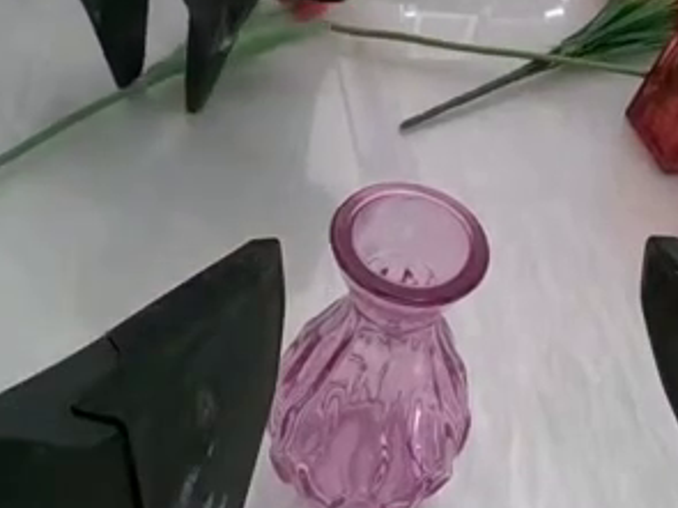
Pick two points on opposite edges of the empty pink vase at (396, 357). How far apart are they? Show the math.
Actual span ≈ 4.8 cm
Opposite edges: (295, 337), (464, 371)
Apparent span = √((464 − 295)² + (371 − 337)²) = 172 px
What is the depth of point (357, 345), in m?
0.19
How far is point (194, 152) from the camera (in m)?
0.34
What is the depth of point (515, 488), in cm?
24.9
